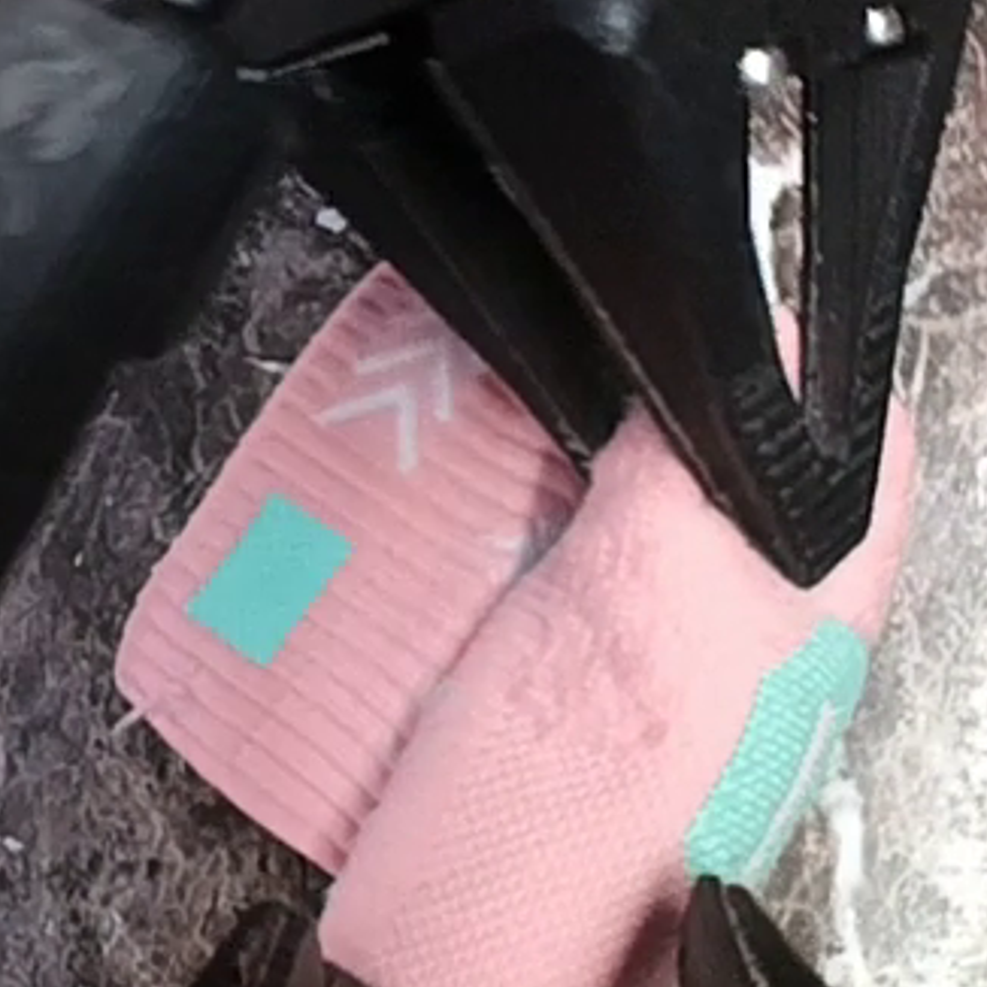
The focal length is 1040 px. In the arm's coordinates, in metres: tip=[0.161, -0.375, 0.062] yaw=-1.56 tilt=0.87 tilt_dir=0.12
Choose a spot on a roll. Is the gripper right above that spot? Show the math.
Roll: pixel (594, 828)
Where the gripper would land: (507, 926)
Gap right in the image ≈ 0.009 m
Gap up in the image ≈ 0.010 m
Image right, in the arm's axes = (cos(yaw), sin(yaw)) = (cos(-1.56), sin(-1.56)) = (0.011, -1.000)
Image up, in the arm's axes = (-sin(yaw), cos(yaw)) = (1.000, 0.011)
Move = gap right * image right + gap up * image up = 0.009 * (0.011, -1.000) + 0.010 * (1.000, 0.011) = (0.010, -0.009) m
New position = tip + move = (0.161, -0.375) + (0.010, -0.009) = (0.171, -0.384) m
Length of the move = sqrt(0.010^2 + (-0.009)^2) = 0.013 m
Lined up (within 0.02 m)? 0.013 < 0.02, so yes
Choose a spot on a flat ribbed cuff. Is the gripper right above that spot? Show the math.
Flat ribbed cuff: pixel (331, 582)
Where the gripper would land: (507, 926)
Gap right in the image ≈ -0.026 m
Gap up in the image ≈ 0.044 m
Image right, in the arm's axes = (cos(yaw), sin(yaw)) = (cos(-1.56), sin(-1.56)) = (0.011, -1.000)
Image up, in the arm's axes = (-sin(yaw), cos(yaw)) = (1.000, 0.011)
Move = gap right * image right + gap up * image up = -0.026 * (0.011, -1.000) + 0.044 * (1.000, 0.011) = (0.044, 0.026) m
New position = tip + move = (0.161, -0.375) + (0.044, 0.026) = (0.205, -0.349) m
Length of the move = sqrt(0.044^2 + 0.026^2) = 0.051 m
Lined up (within 0.02 m)? 0.051 >= 0.02, so no
